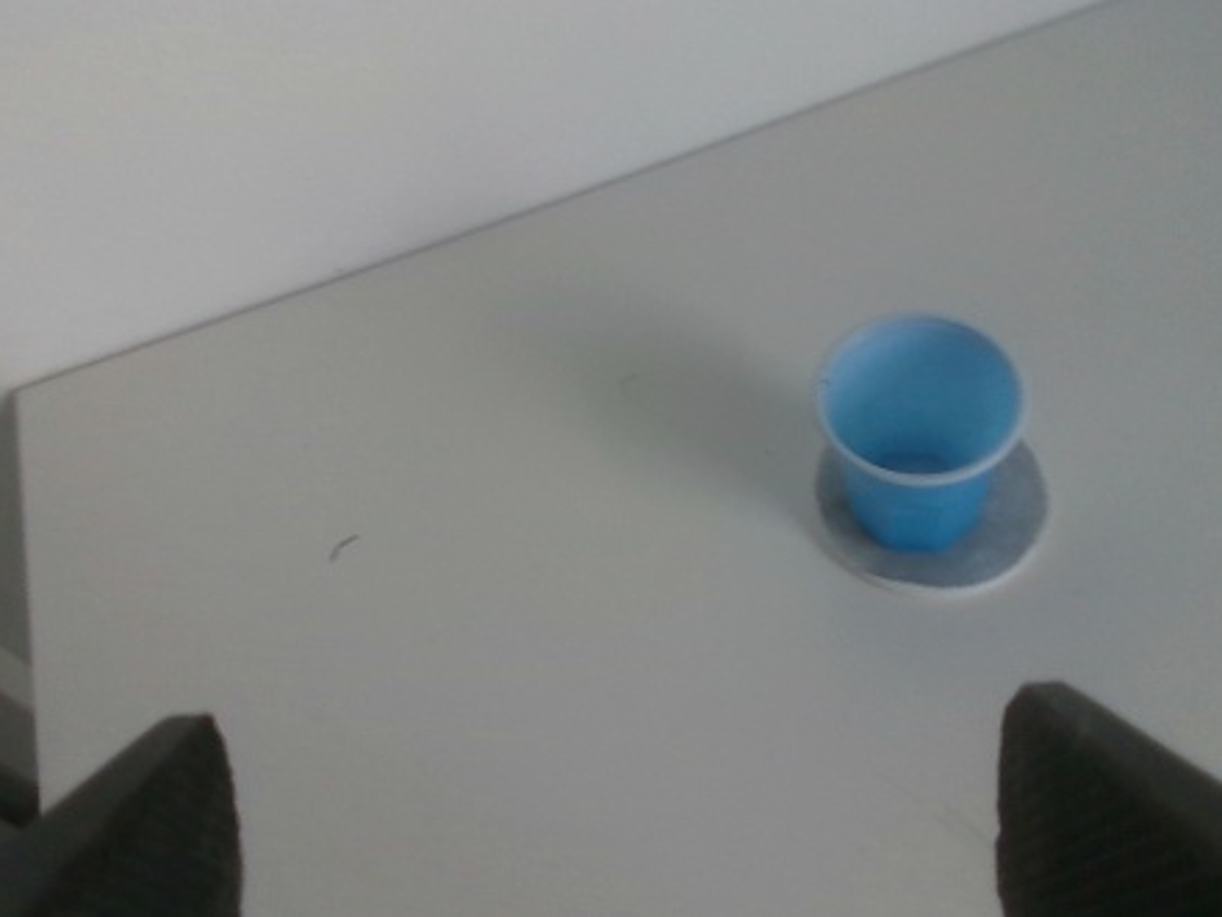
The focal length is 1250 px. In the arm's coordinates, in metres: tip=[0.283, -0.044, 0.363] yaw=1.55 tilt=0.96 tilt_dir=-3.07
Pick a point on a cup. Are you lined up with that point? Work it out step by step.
Cup: at (921, 433)
Where the gripper would land if lowered straight down: below the image
Error right in the image ≈ 0.087 m
Error up in the image ≈ 0.243 m
Image right, in the arm's axes = (cos(yaw), sin(yaw)) = (cos(1.55), sin(1.55)) = (0.021, 1.000)
Image up, in the arm's axes = (-sin(yaw), cos(yaw)) = (-1.000, 0.021)
Move = error right · image right + error up · image up = 0.087 · (0.021, 1.000) + 0.243 · (-1.000, 0.021) = (-0.241, 0.092) m
Goal = tip + move = (0.283, -0.044) + (-0.241, 0.092) = (0.042, 0.048) m
Length of the move = √((-0.241)² + 0.092²) = 0.258 m
Lined up (within 0.02 m)? 0.258 ≥ 0.02, so no
